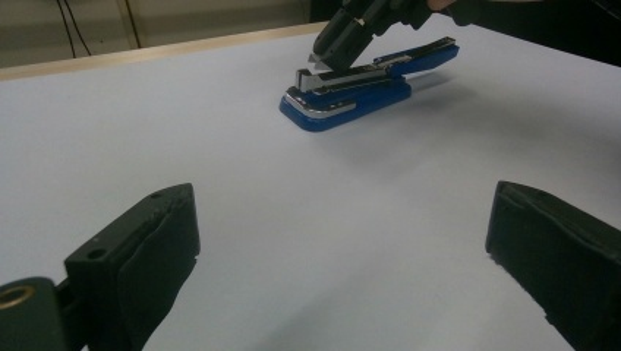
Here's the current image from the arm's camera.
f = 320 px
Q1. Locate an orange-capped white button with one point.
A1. This photo doesn't show any orange-capped white button.

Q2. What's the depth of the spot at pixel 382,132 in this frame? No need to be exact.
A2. 271 millimeters

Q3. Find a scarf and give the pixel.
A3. I can't find the scarf in this picture.

